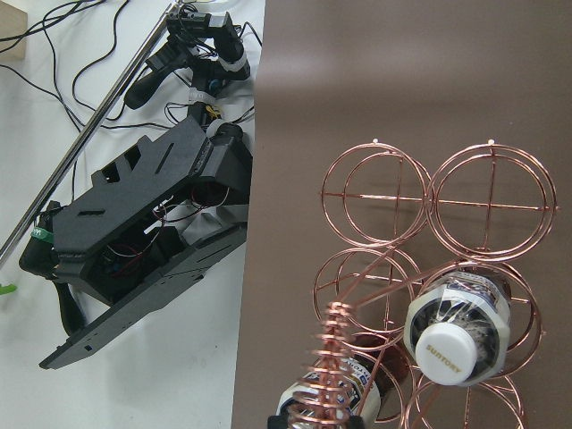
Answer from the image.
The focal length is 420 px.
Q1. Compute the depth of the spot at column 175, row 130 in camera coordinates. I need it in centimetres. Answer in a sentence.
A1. Seen from the camera, the spot at column 175, row 130 lies at a depth of 56.7 cm.

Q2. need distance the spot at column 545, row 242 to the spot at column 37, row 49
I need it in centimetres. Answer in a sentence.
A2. Between the spot at column 545, row 242 and the spot at column 37, row 49, the distance is 90.6 cm.

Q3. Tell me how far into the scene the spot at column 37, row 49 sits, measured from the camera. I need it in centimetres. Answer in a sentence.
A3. In camera coordinates, the spot at column 37, row 49 has a depth of 80.1 cm.

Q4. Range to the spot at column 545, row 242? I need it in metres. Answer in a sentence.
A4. In this image, the depth of the spot at column 545, row 242 is roughly 0.410 m.

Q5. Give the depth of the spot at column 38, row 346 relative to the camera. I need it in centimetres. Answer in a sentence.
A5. In this image, the depth of the spot at column 38, row 346 is roughly 78.6 cm.

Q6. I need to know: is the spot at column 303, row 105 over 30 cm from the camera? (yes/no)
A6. Yes.

